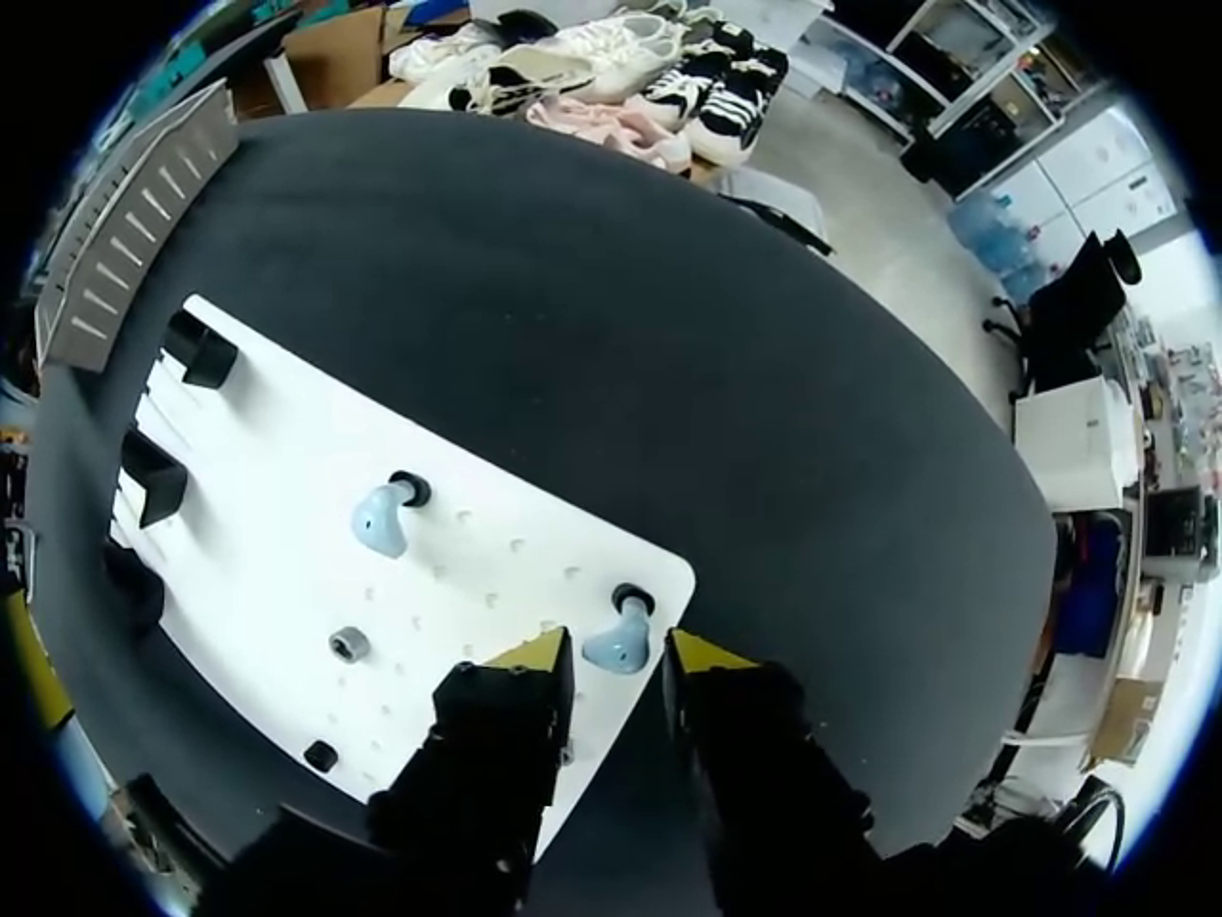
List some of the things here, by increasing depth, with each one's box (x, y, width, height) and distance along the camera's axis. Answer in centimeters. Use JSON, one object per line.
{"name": "light blue plastic knob", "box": [351, 481, 65, 77], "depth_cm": 8.8}
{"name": "light blue plastic knob", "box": [582, 598, 67, 76], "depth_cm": 9.6}
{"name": "gray metal nut", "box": [328, 627, 42, 38], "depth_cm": 10.2}

